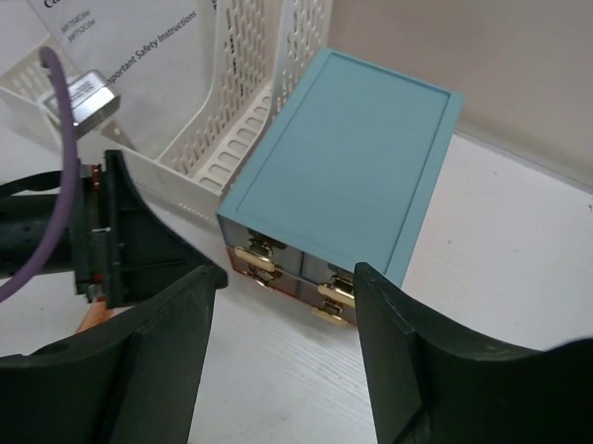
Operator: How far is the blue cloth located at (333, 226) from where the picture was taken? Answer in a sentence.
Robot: I don't see any blue cloth in this image.
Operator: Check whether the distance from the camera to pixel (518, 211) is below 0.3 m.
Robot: No.
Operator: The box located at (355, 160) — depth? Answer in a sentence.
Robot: It's roughly 0.358 m from the lens.
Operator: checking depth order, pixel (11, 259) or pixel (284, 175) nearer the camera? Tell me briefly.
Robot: Pixel (11, 259), by the look of it.
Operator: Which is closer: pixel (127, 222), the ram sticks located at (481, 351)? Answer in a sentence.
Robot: I can't find the ram sticks in this picture.
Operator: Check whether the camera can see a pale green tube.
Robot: No.
